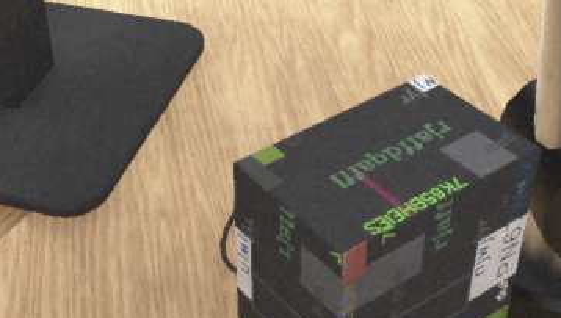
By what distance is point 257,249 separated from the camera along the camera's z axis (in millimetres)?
405

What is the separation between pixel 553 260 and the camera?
0.516 m

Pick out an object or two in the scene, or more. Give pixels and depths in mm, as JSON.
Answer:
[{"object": "box", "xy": [375, 284], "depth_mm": 376}]

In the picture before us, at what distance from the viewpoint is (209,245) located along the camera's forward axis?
1.936ft

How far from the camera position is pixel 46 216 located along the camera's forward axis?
0.608 meters

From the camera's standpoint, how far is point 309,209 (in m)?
0.371
